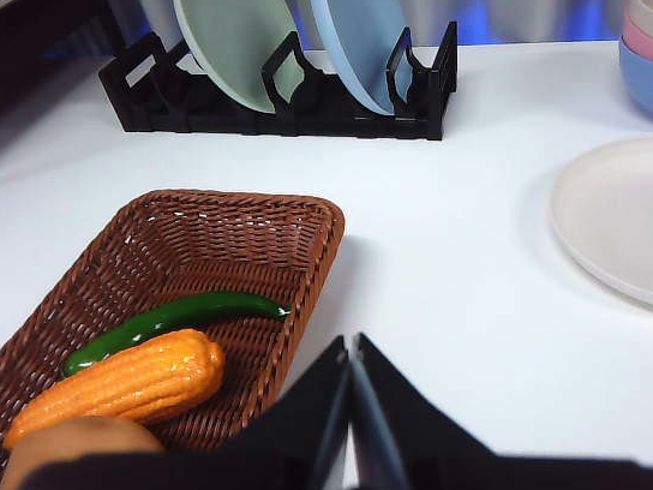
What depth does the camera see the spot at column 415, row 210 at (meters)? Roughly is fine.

Maybe 0.50 m.

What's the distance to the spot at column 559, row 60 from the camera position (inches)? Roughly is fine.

Depth: 26 in.

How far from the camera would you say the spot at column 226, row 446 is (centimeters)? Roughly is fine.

The spot at column 226, row 446 sits about 8 cm away.

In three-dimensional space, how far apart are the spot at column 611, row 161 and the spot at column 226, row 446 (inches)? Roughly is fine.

I'd say 19 in.

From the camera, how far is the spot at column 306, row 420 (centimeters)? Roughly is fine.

It's 9 cm away.

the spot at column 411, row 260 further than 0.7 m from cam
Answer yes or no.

No.

